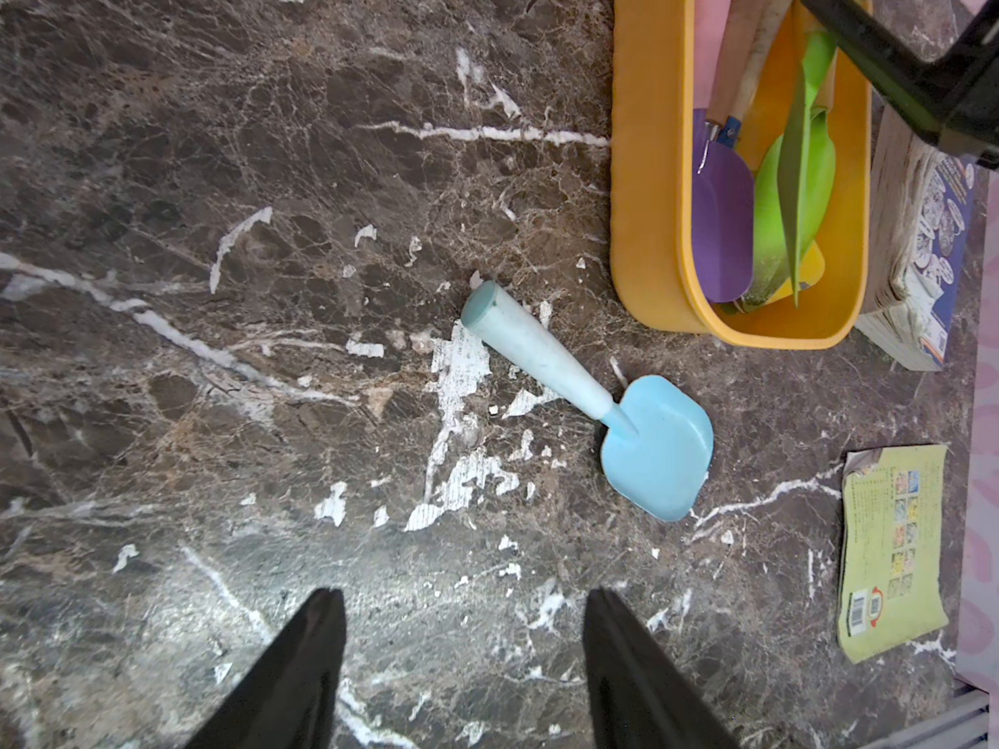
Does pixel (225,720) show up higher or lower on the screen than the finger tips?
Pixel (225,720) is lower in the 2D image.
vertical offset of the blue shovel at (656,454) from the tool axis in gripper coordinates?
It's 9.0 centimeters down in the gripper's frame.
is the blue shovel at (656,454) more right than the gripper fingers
yes
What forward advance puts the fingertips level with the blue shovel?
16.3 centimeters from the fingertips.
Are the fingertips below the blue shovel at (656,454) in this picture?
Yes.
